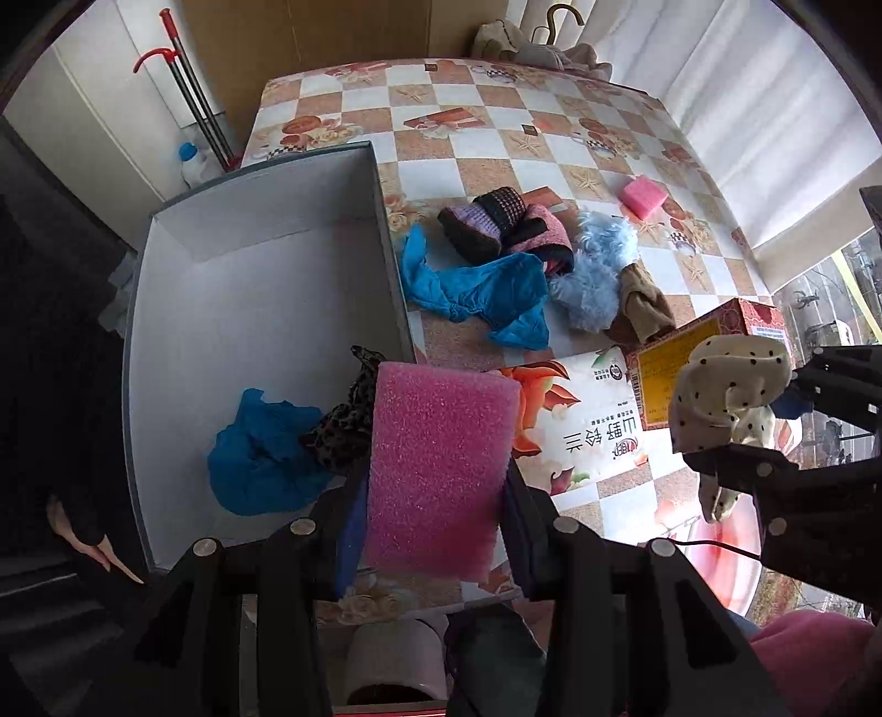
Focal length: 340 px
Of the pair the bottle and the leopard-print cloth at (345, 418), the one farther out is the bottle.
Between the grey box and the blue cloth at (258, 451), the object deeper in the scene is the grey box.
The estimated width of the large pink sponge is 4 cm.
The large pink sponge appears at a camera distance of 10 cm.
